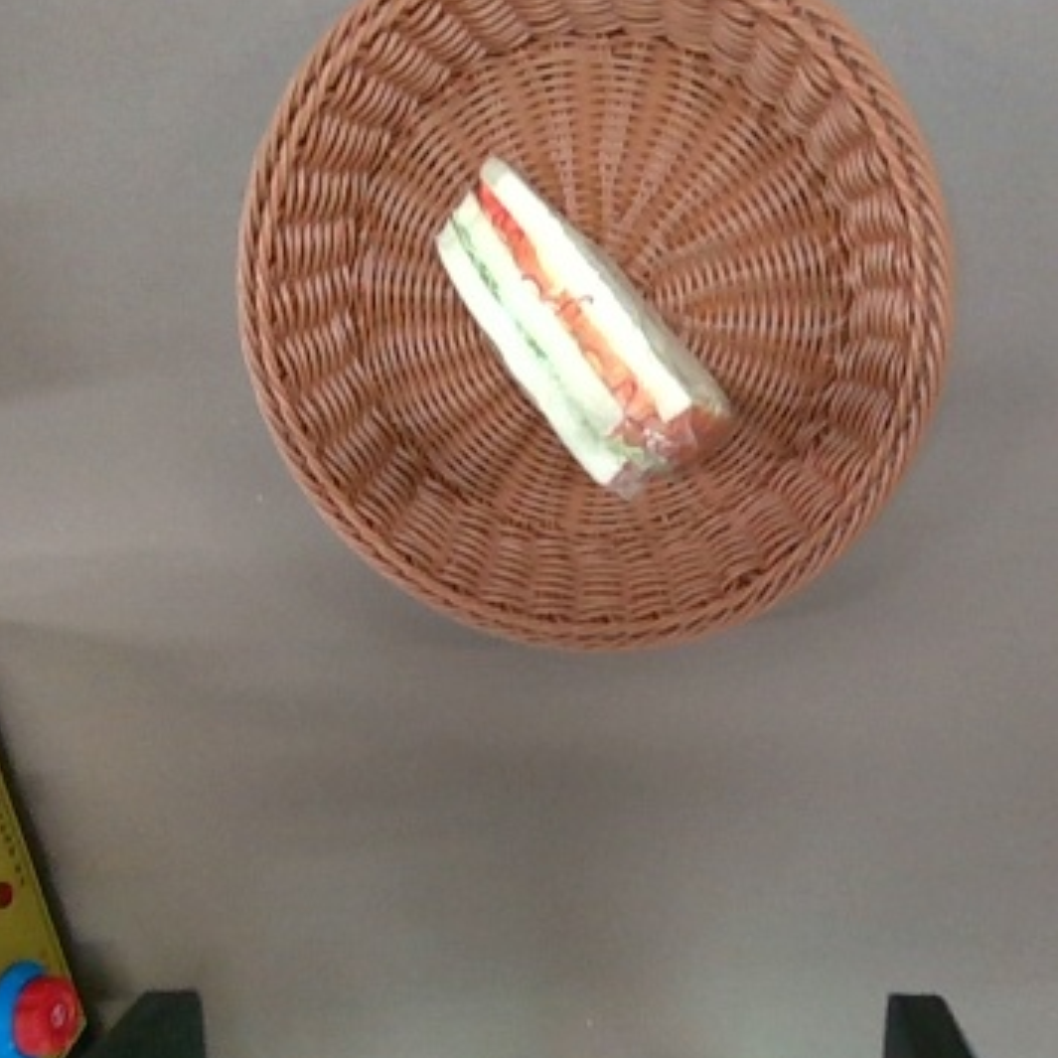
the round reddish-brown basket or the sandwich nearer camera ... sandwich
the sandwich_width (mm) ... 55
